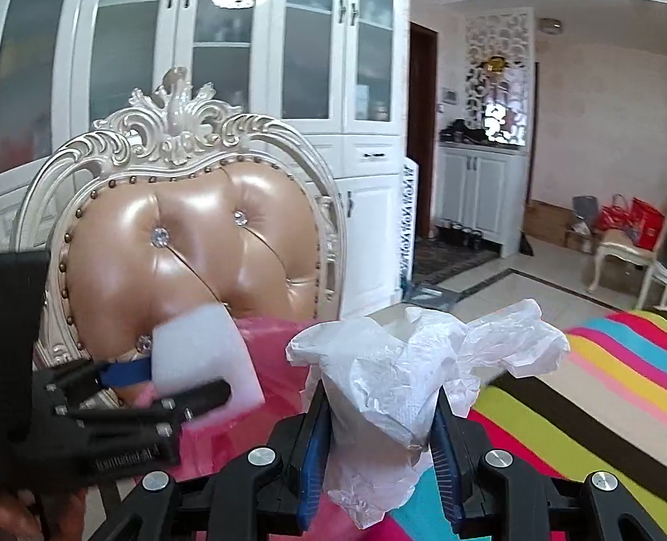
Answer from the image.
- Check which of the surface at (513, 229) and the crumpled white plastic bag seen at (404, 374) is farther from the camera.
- The surface at (513, 229) is the more distant one.
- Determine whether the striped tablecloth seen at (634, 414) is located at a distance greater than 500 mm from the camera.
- No
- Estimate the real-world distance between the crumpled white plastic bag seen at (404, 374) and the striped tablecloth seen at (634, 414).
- 345 mm
